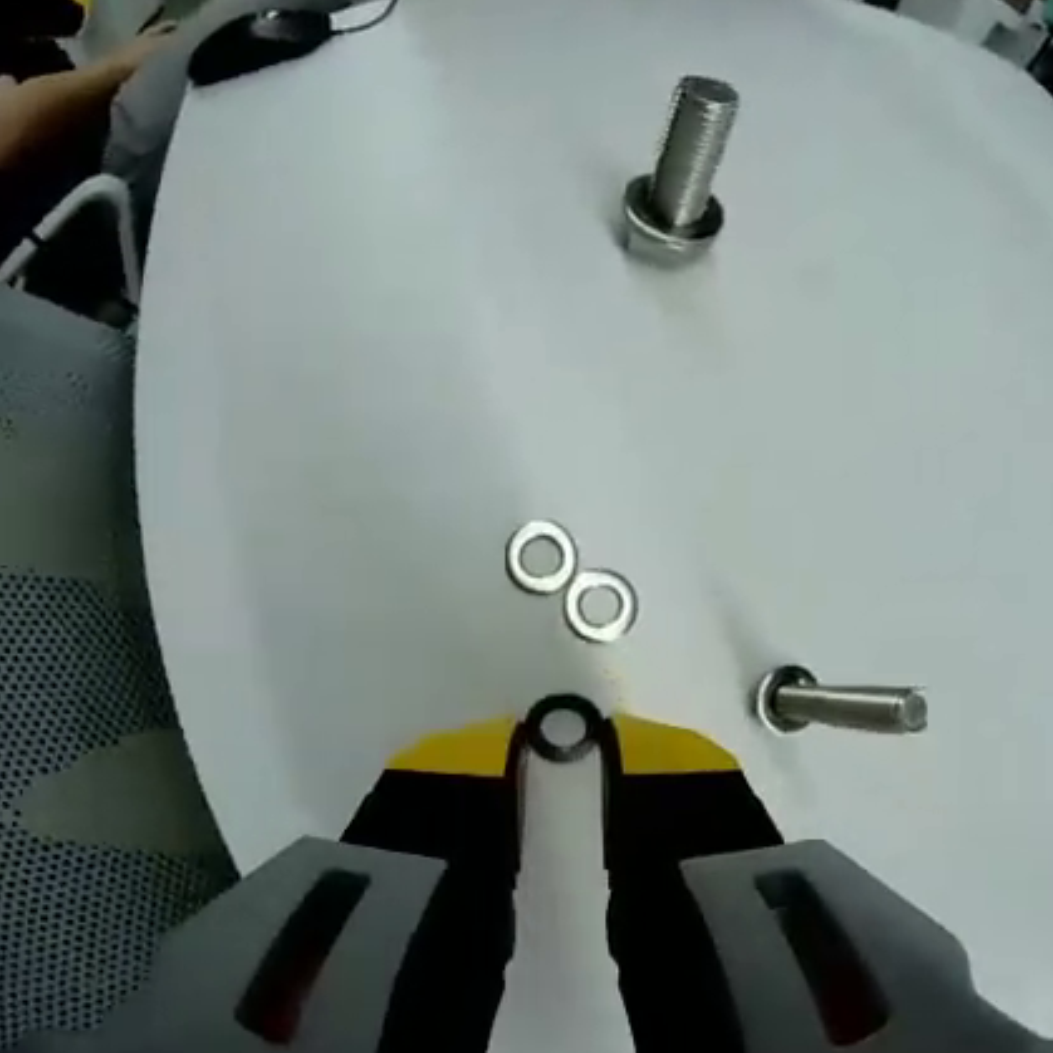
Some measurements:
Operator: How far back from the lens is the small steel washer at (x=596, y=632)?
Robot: approx. 14 centimetres
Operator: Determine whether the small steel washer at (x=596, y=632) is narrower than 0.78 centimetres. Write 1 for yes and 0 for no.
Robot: 0
